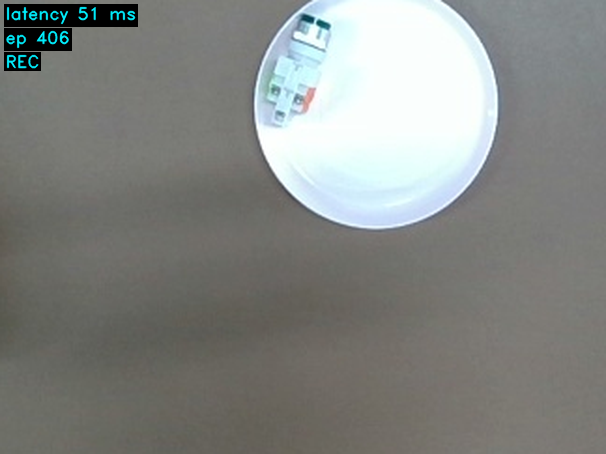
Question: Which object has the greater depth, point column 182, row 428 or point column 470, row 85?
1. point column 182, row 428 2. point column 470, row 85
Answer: 1. point column 182, row 428

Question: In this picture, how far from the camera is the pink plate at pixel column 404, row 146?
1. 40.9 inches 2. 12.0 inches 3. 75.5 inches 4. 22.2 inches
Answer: 4. 22.2 inches

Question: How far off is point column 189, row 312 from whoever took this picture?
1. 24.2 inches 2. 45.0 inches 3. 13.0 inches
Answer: 1. 24.2 inches

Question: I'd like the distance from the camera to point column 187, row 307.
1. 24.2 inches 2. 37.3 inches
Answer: 1. 24.2 inches

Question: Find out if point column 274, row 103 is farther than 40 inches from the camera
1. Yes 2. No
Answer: 2. No

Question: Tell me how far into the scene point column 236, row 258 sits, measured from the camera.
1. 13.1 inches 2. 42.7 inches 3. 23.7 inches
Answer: 3. 23.7 inches

